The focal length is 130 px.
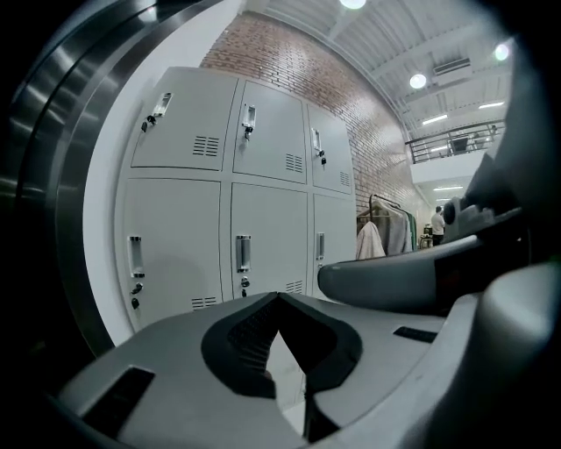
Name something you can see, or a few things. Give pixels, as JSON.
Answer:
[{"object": "brick wall", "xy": [289, 43]}]

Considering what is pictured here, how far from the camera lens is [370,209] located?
1048mm

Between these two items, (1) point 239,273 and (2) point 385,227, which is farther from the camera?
(2) point 385,227

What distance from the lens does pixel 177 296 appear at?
257 mm

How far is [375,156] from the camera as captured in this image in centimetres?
152.9

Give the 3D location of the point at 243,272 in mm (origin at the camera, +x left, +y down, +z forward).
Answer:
(102, 140, 345)

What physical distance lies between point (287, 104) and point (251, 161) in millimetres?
324

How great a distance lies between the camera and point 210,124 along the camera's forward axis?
31.0 cm

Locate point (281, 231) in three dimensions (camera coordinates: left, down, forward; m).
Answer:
(-0.004, 0.032, 0.411)

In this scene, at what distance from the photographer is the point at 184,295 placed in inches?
10.45

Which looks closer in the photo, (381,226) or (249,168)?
(249,168)

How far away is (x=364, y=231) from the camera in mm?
982

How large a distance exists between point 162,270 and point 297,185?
467mm

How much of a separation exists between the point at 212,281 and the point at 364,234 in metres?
1.09

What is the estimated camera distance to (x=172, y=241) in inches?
10.59

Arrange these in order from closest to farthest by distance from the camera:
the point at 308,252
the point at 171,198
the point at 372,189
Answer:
the point at 171,198, the point at 308,252, the point at 372,189

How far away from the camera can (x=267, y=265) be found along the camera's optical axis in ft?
1.25

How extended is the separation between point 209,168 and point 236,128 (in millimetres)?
157
